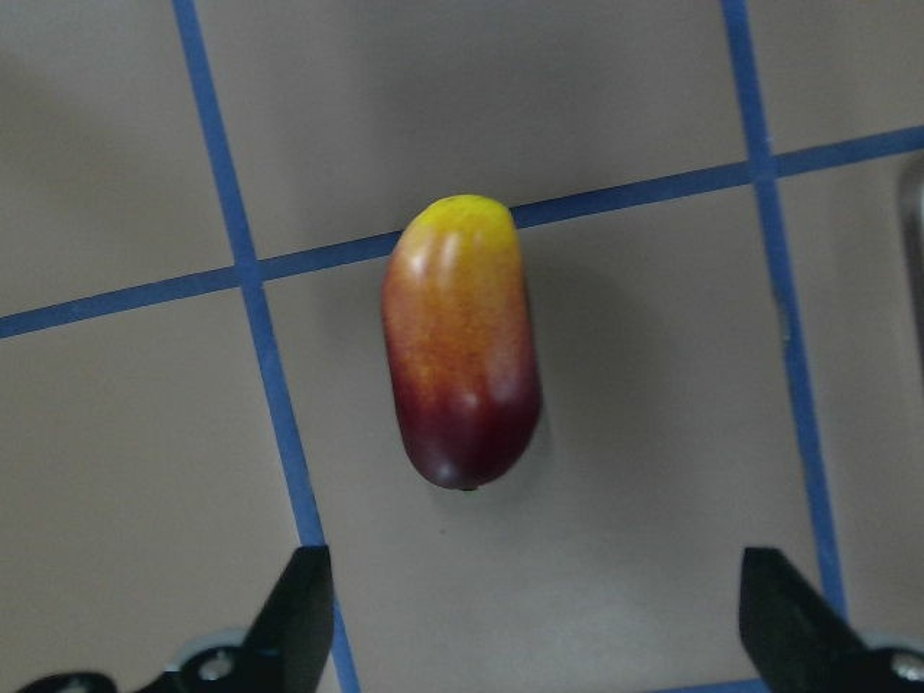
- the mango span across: 2.3 in
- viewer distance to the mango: 10.1 in
